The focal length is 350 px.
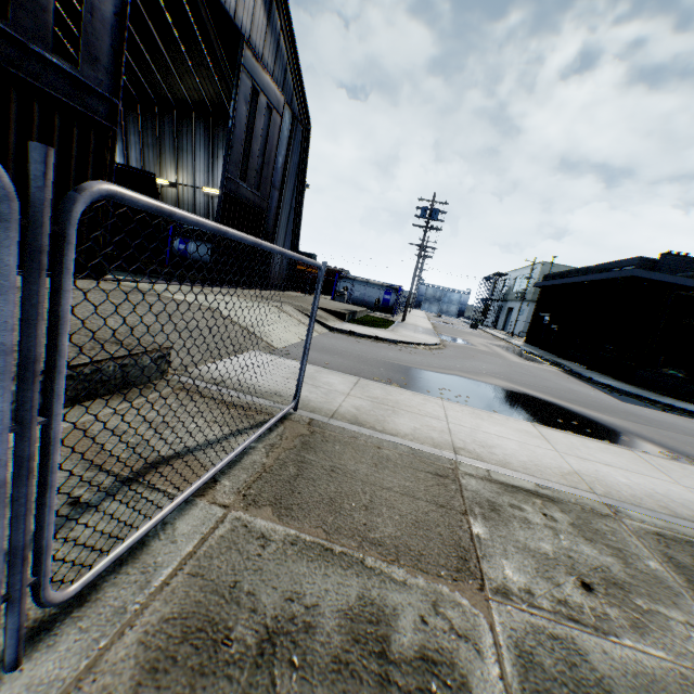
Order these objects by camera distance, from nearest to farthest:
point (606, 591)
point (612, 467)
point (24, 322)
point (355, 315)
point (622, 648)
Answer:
point (24, 322)
point (622, 648)
point (606, 591)
point (612, 467)
point (355, 315)

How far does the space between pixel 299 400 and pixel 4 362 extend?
4.51 meters

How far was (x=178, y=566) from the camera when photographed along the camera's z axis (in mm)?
2242

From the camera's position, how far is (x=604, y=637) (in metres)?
2.42

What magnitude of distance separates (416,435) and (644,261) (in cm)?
3063

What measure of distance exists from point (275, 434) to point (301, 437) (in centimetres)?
33

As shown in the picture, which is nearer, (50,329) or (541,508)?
(50,329)

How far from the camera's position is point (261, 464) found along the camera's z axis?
3596mm

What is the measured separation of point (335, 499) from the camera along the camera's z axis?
10.8 ft

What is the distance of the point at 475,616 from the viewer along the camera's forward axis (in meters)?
2.36

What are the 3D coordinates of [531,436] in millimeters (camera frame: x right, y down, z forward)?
(3411, 1651, 6402)

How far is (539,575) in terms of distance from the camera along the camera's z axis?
2.88 meters

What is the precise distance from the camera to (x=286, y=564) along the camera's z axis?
8.01ft

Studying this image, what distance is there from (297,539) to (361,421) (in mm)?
2740

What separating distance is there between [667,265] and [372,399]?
99.0 ft

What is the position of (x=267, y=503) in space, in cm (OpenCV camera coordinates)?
(-69, 136, 302)

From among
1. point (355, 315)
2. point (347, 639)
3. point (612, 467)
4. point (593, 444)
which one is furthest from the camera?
point (355, 315)

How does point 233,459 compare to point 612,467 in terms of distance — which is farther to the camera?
point 612,467

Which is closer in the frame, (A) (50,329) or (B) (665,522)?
(A) (50,329)

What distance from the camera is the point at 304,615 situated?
82.8 inches

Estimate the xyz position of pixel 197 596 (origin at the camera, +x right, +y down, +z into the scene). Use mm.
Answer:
(-890, 1493, 2072)

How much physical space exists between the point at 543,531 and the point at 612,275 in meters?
22.0

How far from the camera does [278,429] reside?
14.6 ft
